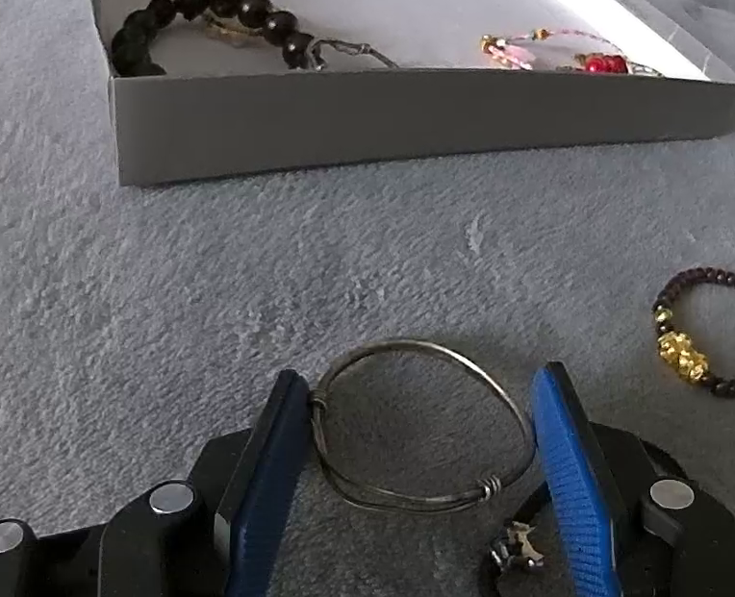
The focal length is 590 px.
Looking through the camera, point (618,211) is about 203 millimeters away.
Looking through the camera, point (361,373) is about 138 millimeters away.
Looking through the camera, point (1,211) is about 143 millimeters away.
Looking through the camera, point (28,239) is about 140 millimeters away.
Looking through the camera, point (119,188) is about 158 millimeters away.
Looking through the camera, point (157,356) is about 129 millimeters away.
